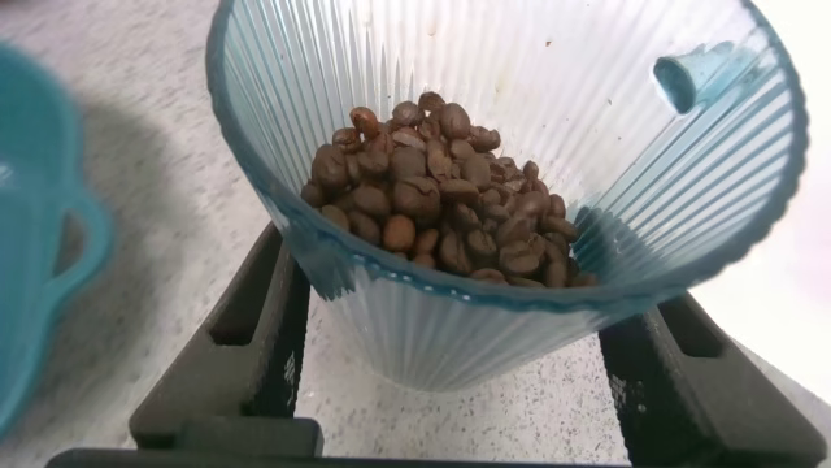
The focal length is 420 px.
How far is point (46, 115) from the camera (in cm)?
19.9
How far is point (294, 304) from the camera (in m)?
0.094
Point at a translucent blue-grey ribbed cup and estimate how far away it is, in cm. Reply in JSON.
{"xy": [573, 73], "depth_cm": 12.0}
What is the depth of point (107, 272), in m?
0.238
